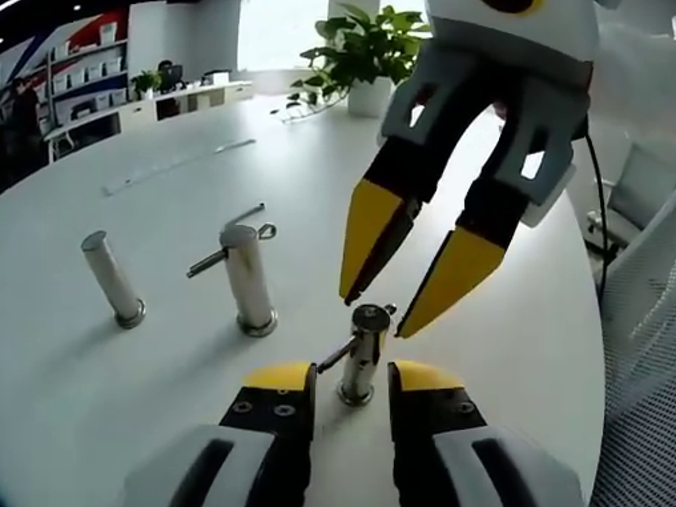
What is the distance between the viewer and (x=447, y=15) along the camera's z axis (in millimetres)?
80

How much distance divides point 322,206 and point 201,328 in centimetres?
17.6

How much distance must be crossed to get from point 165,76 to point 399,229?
12.530 ft

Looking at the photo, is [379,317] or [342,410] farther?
[342,410]

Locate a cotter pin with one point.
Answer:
(332, 357)

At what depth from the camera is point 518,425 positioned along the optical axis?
111mm

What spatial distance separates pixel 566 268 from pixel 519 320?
0.121 meters

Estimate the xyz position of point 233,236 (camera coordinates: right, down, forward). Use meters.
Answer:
(-0.050, -0.008, 0.128)

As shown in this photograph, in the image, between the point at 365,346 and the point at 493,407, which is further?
the point at 493,407

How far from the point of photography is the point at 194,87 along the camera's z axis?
2683 mm

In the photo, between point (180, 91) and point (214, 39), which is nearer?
point (180, 91)

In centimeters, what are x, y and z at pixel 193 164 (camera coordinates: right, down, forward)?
(-22.9, -13.8, 38.8)

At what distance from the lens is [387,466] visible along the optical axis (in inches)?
4.02

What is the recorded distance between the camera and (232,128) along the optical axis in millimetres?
583

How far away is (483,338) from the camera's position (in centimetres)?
16.3

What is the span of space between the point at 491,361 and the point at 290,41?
3723 millimetres

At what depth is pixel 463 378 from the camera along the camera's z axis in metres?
0.140

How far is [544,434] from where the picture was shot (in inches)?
4.03
